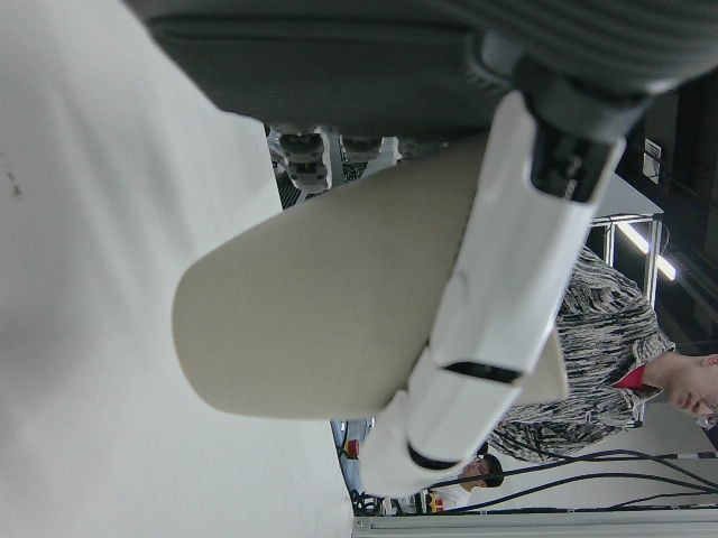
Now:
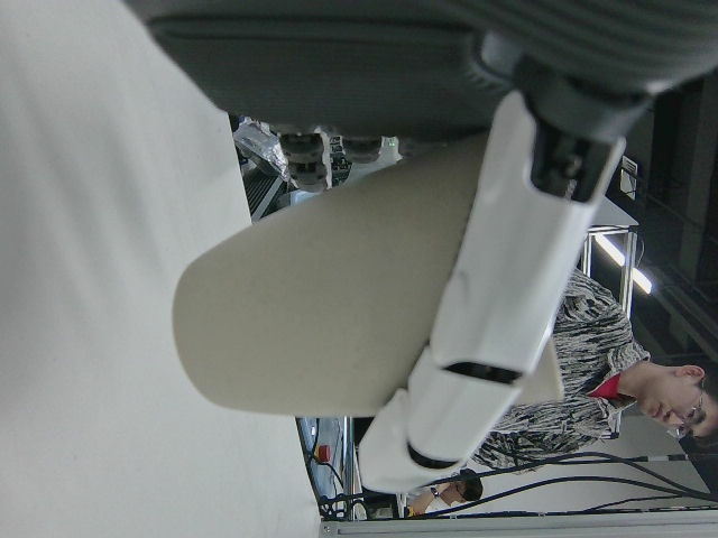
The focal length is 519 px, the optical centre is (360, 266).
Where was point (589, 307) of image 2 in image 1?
[614, 299]
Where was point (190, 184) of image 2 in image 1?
[232, 201]
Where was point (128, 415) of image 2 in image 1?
[187, 429]
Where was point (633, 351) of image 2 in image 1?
[658, 342]
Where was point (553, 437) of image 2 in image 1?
[577, 427]
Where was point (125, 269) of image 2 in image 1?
hidden
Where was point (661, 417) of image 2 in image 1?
[690, 407]
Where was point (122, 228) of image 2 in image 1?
[177, 251]
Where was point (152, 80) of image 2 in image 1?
[197, 104]
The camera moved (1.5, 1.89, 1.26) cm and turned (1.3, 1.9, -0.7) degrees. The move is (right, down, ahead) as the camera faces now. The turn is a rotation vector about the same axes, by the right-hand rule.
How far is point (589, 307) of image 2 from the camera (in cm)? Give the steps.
Match in image 1: (614, 299)
Lens distortion: small
Corrected for the turn = (614, 299) rotated by (-1.3, -1.9, 0.7) degrees = (593, 313)
Shift in y = 313 - 307 = 6 px, too small to triangulate
Depth by eye ≈ 140.3 cm
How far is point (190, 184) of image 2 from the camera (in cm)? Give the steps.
Match in image 1: (232, 201)
Lens distortion: small
Corrected for the turn = (232, 201) rotated by (-1.3, -1.9, 0.7) degrees = (215, 211)
Shift in y = 211 - 184 = 27 px
Pixels from centre = 211 - 266 = -55 px
Depth = (focal length × move down - pixels from centre × move ahead) / shift = (519 × 1.89 - (-55) × 1.26) / 27 = (980.91 - (-69.3)) / 27 = 1050.21 / 27 = 38.9 cm
